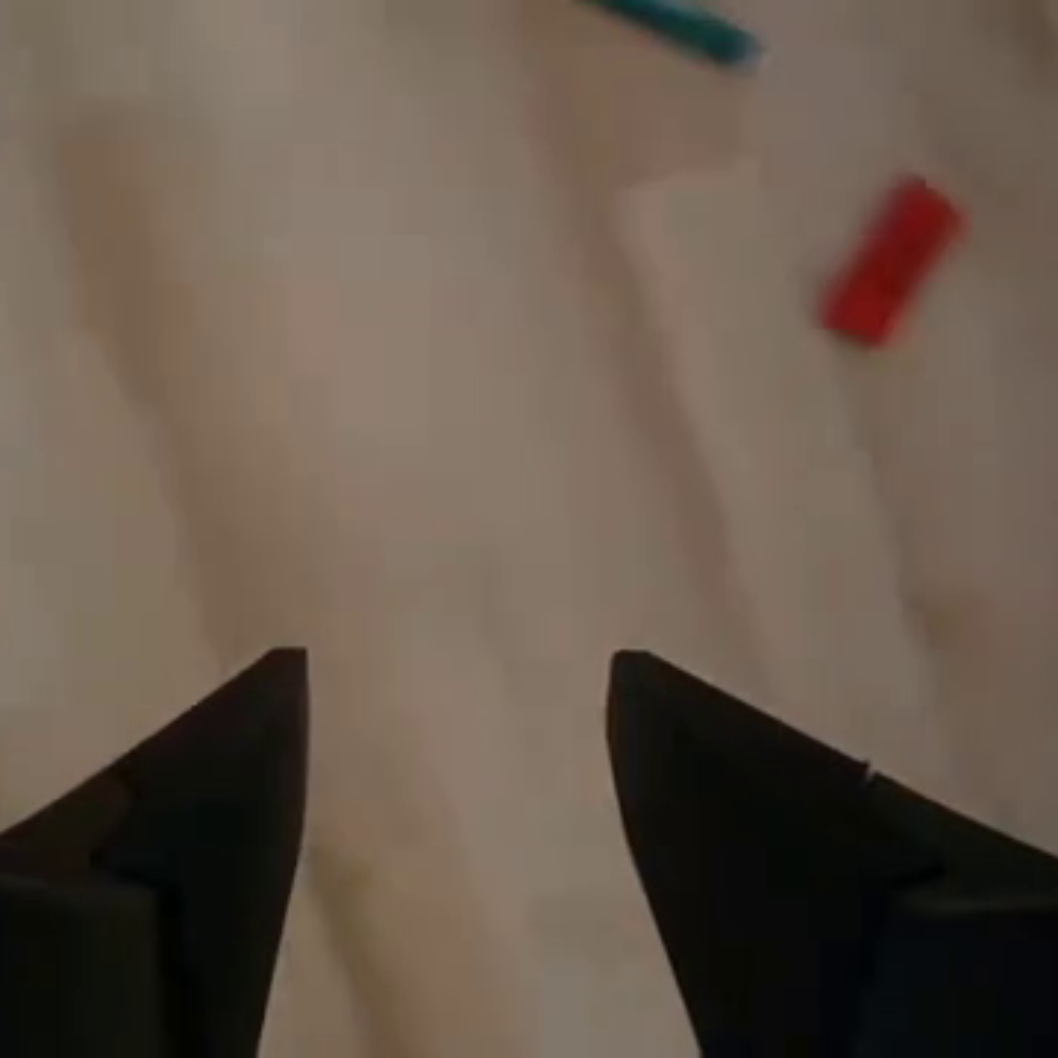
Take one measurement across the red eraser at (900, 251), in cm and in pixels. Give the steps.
Actual size ≈ 5.1 cm
Edge pixels: (846, 334), (939, 192)
Size in the image = √((939 - 846)² + (334 - 192)²) = 170 px
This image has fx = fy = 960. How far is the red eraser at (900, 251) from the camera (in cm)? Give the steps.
Depth = focal length × actual size / size in the image = 960 × 5.1 / 170 = 28.8 cm
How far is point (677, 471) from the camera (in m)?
0.27
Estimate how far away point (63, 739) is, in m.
0.25
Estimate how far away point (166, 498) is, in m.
0.25
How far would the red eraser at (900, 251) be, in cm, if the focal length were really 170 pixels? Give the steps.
Depth = focal length × actual size / size in the image = 170 × 5.1 / 170 = 5.1 cm
